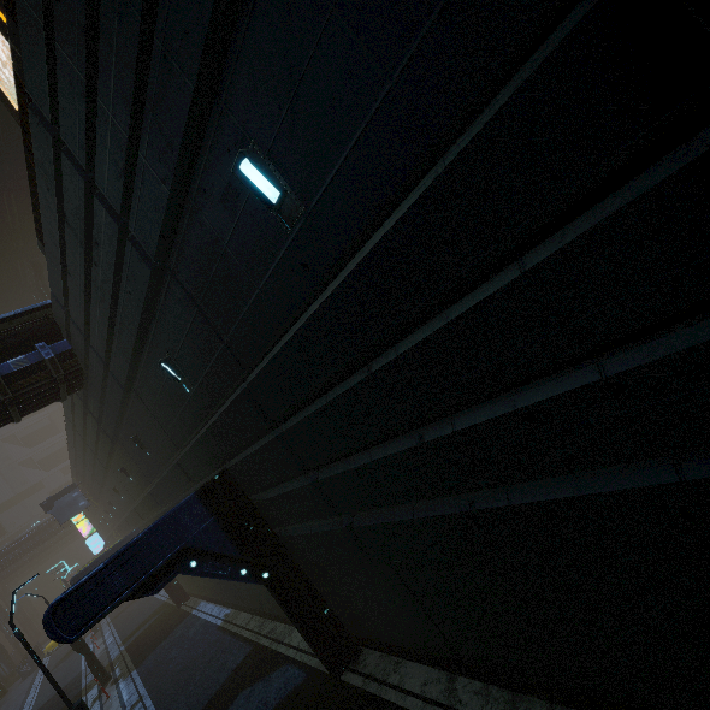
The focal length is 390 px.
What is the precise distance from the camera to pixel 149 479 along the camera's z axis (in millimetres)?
15209

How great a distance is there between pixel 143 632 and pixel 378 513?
24403 mm

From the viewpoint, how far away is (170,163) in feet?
15.5

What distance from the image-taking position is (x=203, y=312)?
639 cm

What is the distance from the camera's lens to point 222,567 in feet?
25.7

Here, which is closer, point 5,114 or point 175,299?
point 175,299

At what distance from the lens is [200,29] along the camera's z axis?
3.53m

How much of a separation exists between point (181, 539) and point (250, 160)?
22.9ft

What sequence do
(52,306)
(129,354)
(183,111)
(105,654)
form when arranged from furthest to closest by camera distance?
(105,654) → (52,306) → (129,354) → (183,111)

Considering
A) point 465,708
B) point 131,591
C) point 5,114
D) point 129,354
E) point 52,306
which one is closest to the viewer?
point 465,708

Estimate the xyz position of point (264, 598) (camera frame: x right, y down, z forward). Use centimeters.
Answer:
(-296, 788, 1262)

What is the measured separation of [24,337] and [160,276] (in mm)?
8006

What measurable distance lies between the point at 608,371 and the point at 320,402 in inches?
133

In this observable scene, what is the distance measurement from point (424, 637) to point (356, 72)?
325 inches

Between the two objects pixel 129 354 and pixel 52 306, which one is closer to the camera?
pixel 129 354

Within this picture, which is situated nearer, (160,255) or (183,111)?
(183,111)

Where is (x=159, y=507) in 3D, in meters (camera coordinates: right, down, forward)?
(-7.95, 6.15, 15.73)

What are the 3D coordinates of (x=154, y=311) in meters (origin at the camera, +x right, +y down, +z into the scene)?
(-3.96, -0.88, 7.60)

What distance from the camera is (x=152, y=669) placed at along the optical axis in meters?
16.0

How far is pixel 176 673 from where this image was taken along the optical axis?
1403 cm

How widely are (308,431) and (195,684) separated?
12.2 metres

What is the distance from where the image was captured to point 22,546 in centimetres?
4542

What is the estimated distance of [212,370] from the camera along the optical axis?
7202 millimetres
